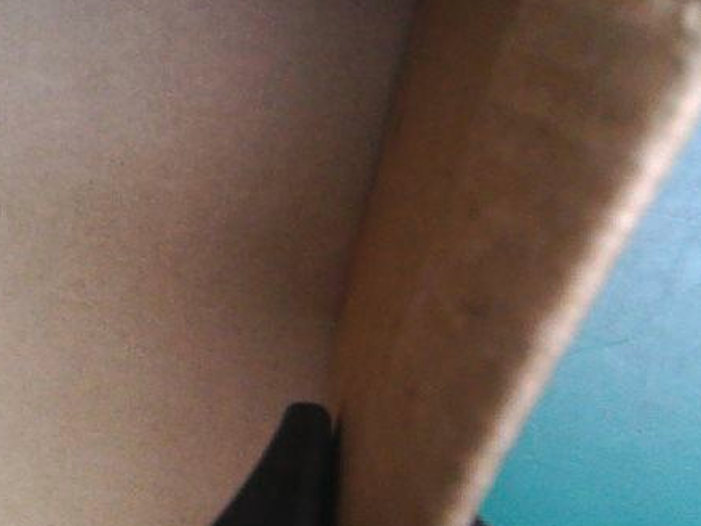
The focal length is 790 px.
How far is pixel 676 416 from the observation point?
0.567 feet

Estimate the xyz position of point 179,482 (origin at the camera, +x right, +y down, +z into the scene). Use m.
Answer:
(-0.037, 0.047, 0.171)

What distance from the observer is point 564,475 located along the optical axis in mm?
179

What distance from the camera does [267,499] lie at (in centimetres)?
9.0

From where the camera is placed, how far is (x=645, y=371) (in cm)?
17.0

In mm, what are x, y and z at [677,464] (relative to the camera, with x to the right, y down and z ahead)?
(72, 44, 177)

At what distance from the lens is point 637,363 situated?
0.555ft

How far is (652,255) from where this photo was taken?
6.33 inches

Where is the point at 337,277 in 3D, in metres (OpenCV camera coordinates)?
(-0.002, 0.003, 0.153)

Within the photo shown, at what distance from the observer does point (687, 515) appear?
0.18 m

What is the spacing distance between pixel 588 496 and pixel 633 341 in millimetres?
39

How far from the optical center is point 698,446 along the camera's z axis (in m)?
0.17

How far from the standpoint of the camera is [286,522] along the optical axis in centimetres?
8.5
